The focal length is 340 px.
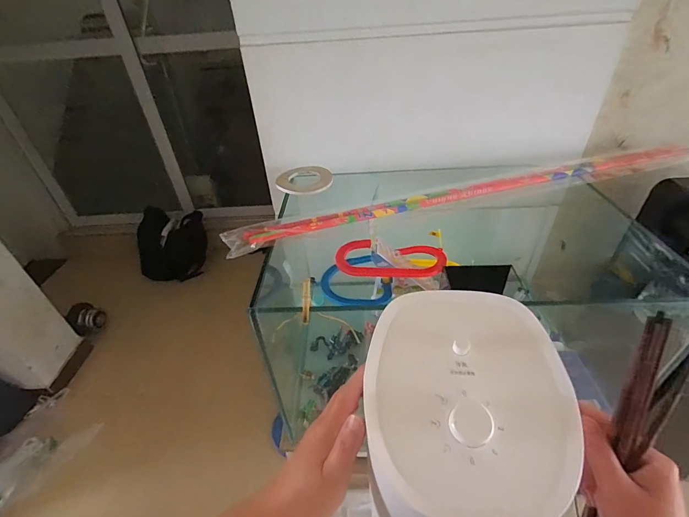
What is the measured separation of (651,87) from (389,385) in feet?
3.233

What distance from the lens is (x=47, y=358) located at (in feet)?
5.487

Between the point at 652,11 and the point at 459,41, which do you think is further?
the point at 459,41

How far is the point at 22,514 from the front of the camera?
131.4 centimetres

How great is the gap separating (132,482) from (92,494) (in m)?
0.146

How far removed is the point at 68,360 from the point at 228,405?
86.0 cm

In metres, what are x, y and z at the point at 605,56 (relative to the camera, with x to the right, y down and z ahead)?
(0.585, -0.452, 0.770)

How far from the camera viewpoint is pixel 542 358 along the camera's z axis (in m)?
0.271

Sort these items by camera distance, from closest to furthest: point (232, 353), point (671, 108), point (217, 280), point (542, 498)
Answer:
point (542, 498), point (671, 108), point (232, 353), point (217, 280)

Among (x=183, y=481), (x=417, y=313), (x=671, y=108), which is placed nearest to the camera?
(x=417, y=313)

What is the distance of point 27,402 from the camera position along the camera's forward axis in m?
1.607

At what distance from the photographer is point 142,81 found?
2.064 meters

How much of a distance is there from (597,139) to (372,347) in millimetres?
909

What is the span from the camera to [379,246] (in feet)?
2.697

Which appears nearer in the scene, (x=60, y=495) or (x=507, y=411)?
(x=507, y=411)

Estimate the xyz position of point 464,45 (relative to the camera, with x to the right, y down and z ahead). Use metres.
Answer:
(0.321, -0.572, 0.921)

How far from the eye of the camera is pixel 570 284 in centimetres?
104.0

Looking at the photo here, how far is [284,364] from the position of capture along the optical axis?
31.24 inches

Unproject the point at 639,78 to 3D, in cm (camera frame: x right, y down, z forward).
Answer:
(67.2, -41.0, 78.3)

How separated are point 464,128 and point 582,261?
52.5 cm

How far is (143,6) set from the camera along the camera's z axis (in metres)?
2.068

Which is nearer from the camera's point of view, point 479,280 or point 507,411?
point 507,411

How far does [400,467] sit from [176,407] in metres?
1.779
